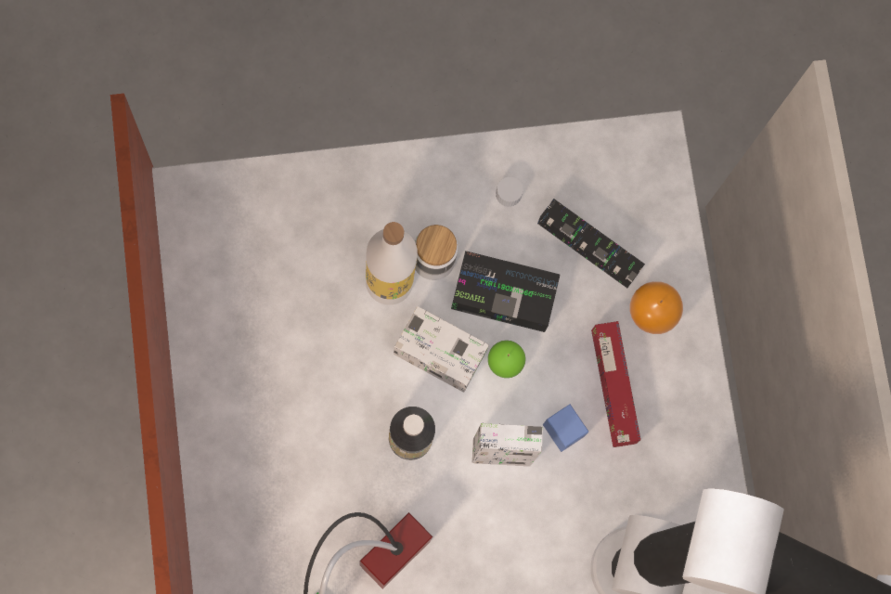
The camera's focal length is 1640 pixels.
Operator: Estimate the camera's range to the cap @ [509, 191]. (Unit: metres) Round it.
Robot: 2.6 m
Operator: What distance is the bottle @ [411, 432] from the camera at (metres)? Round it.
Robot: 2.4 m
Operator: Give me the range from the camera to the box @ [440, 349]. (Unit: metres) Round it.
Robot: 2.5 m
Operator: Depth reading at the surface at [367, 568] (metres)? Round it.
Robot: 2.4 m
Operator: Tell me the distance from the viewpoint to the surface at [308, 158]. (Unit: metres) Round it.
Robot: 2.7 m
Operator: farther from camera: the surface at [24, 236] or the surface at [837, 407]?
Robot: the surface at [24, 236]
